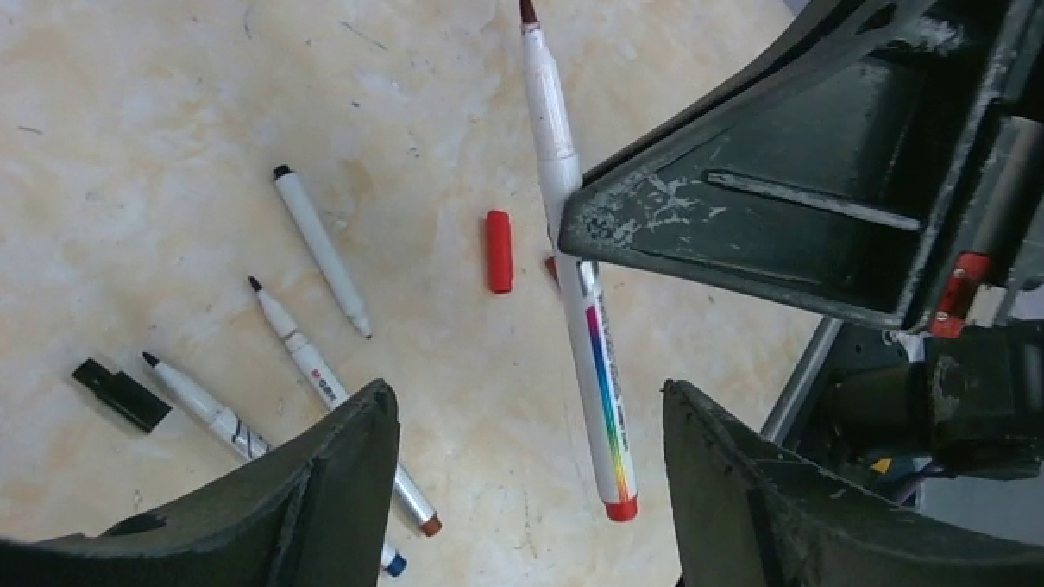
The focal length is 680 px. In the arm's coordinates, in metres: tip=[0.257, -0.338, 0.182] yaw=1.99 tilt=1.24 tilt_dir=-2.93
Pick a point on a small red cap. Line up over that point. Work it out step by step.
Small red cap: pixel (497, 225)
Spot straight below the gripper: (334, 461)
Offset right in the picture ≈ 0.069 m
Offset up in the picture ≈ 0.121 m
Picture right, in the arm's axes = (cos(yaw), sin(yaw)) = (cos(1.99), sin(1.99)) = (-0.407, 0.913)
Picture up, in the arm's axes = (-sin(yaw), cos(yaw)) = (-0.913, -0.407)
Move = offset right × picture right + offset up × picture up = 0.069 × (-0.407, 0.913) + 0.121 × (-0.913, -0.407) = (-0.139, 0.014) m
Target = tip + move = (0.257, -0.338) + (-0.139, 0.014) = (0.118, -0.324) m
Length of the move = √((-0.139)² + 0.014²) = 0.140 m
Already lined up (within 0.02 m)? 0.140 ≥ 0.02, so no
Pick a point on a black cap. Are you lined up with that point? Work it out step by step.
Black cap: pixel (114, 389)
Spot straight below the gripper: (334, 461)
Offset right in the picture ≈ -0.085 m
Offset up in the picture ≈ 0.019 m
Picture right, in the arm's axes = (cos(yaw), sin(yaw)) = (cos(1.99), sin(1.99)) = (-0.407, 0.913)
Picture up, in the arm's axes = (-sin(yaw), cos(yaw)) = (-0.913, -0.407)
Move = offset right × picture right + offset up × picture up = -0.085 × (-0.407, 0.913) + 0.019 × (-0.913, -0.407) = (0.017, -0.085) m
Target = tip + move = (0.257, -0.338) + (0.017, -0.085) = (0.274, -0.423) m
Length of the move = √(0.017² + (-0.085)²) = 0.087 m
Lined up (within 0.02 m)? 0.087 ≥ 0.02, so no
